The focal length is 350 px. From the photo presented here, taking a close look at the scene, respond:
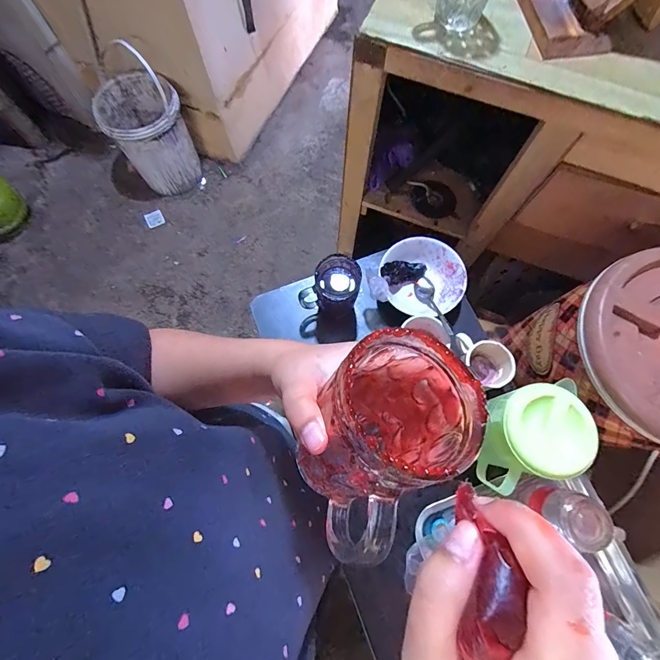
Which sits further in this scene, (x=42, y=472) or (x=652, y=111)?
(x=652, y=111)

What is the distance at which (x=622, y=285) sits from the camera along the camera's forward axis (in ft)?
1.57

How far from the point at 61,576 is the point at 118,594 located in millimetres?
30

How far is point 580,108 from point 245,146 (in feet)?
4.64

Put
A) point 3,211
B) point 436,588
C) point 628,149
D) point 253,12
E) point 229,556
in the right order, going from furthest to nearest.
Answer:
point 253,12
point 3,211
point 628,149
point 229,556
point 436,588

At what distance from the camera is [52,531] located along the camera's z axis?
0.567 ft

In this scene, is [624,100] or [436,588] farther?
[624,100]

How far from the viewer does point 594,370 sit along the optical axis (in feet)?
1.56

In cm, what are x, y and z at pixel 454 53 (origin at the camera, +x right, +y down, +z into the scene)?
(16.7, -37.1, 47.5)

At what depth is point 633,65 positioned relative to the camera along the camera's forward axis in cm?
46.4

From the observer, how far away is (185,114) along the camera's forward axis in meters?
1.32

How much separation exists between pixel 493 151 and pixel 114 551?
876mm

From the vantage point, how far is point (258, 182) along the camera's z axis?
1.54 meters

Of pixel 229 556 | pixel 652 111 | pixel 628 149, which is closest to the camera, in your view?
pixel 229 556

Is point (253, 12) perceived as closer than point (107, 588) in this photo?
No

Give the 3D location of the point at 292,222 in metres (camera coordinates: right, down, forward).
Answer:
(-0.160, -0.457, 1.511)

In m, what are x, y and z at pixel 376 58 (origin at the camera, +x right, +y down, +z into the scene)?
(0.065, -0.381, 0.498)

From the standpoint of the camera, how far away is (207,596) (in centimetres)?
21.3

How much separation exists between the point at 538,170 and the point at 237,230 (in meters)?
1.19

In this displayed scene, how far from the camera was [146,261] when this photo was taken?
1419 mm

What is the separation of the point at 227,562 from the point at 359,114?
24.99 inches

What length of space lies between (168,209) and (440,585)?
63.70 inches

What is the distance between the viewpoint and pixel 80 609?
169mm
